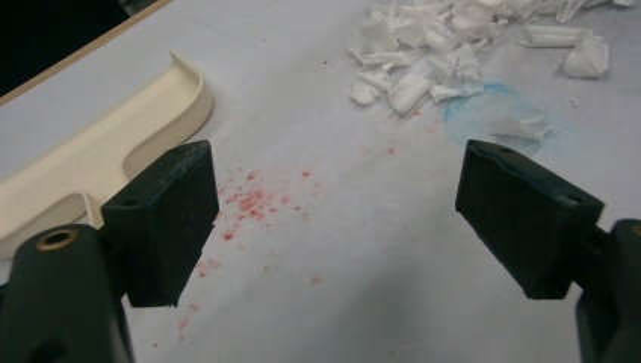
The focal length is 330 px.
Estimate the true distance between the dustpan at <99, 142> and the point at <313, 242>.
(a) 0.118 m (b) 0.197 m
b

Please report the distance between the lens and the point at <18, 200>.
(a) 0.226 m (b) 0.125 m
a

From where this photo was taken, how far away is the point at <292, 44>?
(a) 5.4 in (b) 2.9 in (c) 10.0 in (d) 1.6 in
c

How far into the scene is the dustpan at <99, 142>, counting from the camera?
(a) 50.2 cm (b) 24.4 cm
b

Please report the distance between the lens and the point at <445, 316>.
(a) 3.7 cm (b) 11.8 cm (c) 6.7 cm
b

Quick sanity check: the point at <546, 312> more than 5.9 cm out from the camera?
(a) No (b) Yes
b

